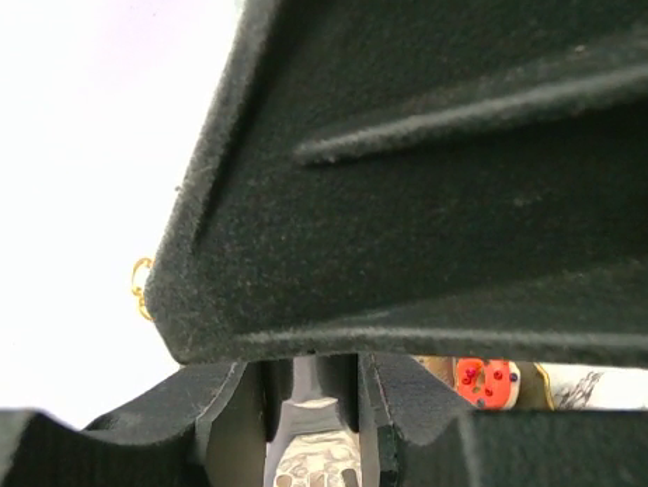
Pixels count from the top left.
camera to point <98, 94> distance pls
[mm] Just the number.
575
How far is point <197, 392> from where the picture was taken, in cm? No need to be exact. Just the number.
9
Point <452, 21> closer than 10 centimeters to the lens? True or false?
True.
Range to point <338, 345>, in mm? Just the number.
67
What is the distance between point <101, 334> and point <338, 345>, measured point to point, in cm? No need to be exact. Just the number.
67
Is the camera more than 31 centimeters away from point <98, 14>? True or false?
True.
